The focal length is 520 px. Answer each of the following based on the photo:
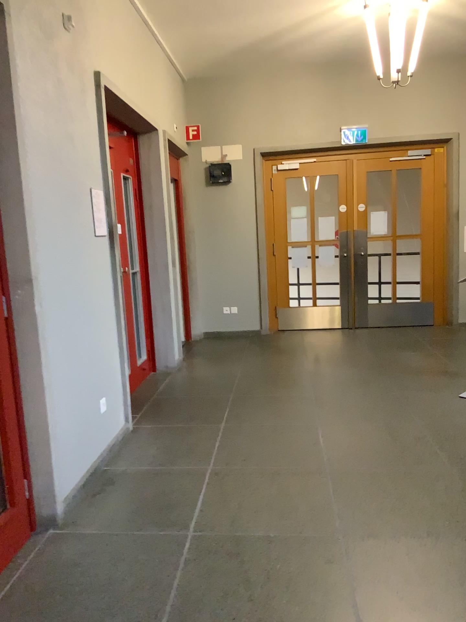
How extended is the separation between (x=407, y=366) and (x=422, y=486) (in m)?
2.28

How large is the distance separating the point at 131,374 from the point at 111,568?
2498 millimetres

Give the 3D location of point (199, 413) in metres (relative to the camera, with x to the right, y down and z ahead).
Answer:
(-0.25, 0.84, 3.99)

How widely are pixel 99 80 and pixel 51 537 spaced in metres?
2.81

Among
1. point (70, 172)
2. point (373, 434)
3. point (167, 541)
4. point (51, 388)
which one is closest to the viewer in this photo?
point (167, 541)

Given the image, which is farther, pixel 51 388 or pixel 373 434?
pixel 373 434

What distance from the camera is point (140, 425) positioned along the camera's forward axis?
149 inches

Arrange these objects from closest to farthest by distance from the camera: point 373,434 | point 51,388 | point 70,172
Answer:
point 51,388, point 70,172, point 373,434

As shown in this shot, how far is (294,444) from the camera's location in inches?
132

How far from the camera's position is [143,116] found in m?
4.56

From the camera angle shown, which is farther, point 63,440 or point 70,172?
point 70,172

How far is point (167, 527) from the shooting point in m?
2.46

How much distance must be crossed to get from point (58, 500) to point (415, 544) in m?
1.70

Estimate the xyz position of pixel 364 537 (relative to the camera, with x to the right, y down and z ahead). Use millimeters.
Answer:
(596, 1049, 2328)

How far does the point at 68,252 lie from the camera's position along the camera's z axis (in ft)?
9.30

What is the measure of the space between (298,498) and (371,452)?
0.72m

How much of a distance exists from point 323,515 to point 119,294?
2.17 metres

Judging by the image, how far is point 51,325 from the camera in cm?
256

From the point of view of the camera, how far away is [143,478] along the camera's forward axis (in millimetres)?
2973

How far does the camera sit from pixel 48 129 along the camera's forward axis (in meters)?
2.63

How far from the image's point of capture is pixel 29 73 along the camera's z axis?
2.44 meters

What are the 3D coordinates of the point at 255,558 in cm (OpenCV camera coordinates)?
(10, 108, 220)
